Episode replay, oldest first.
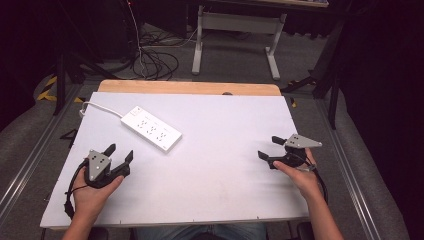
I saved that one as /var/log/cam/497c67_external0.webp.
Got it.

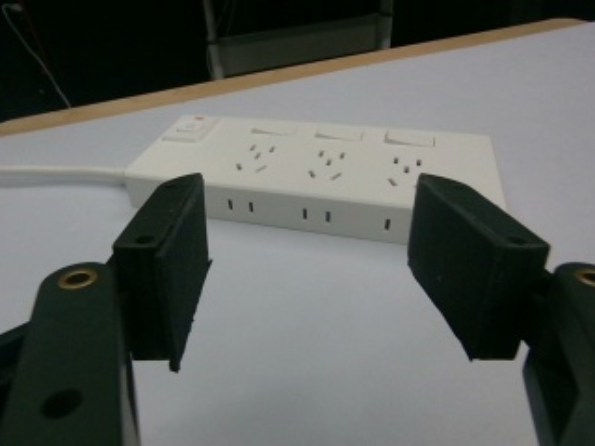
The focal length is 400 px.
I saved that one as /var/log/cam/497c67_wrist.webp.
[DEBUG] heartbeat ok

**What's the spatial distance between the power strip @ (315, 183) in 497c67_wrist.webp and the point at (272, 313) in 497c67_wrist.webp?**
Approximately 0.077 m.

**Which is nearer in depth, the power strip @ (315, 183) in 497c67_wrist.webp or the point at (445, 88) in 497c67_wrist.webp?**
The power strip @ (315, 183) in 497c67_wrist.webp.

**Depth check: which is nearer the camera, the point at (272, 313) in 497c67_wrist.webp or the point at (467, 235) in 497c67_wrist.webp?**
The point at (467, 235) in 497c67_wrist.webp.

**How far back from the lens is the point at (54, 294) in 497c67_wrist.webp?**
Approximately 0.067 m.

